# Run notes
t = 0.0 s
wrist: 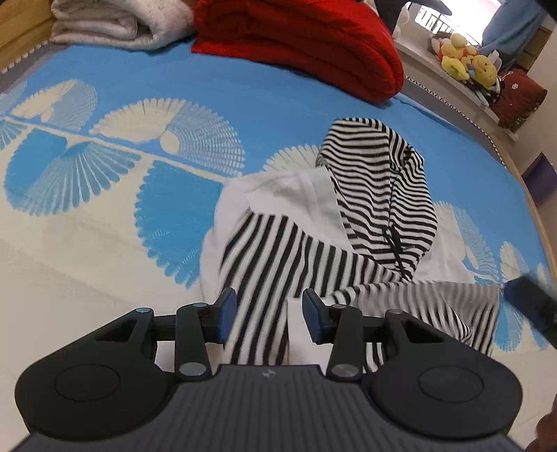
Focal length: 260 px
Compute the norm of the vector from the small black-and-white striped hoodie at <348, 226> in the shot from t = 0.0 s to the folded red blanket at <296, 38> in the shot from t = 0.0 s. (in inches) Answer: ~19.3 inches
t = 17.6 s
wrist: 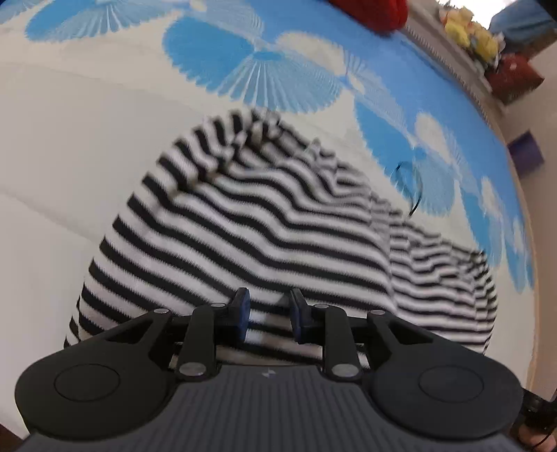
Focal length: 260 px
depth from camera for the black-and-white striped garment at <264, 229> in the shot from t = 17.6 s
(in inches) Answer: ~6.5 inches
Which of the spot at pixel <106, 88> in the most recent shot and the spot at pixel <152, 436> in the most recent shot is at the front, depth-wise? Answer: the spot at pixel <152, 436> in the most recent shot
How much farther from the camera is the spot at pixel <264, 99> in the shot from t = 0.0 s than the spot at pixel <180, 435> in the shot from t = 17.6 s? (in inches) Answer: 17.8 inches
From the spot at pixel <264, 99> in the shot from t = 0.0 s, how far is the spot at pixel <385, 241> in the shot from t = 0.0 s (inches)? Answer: ~14.5 inches
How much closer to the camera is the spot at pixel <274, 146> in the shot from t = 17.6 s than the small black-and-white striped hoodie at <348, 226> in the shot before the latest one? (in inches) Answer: 6.4 inches
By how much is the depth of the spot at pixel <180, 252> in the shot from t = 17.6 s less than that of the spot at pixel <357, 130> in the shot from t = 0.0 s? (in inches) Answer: 12.0 inches
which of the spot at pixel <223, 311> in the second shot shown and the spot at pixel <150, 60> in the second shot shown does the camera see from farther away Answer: the spot at pixel <150, 60> in the second shot shown
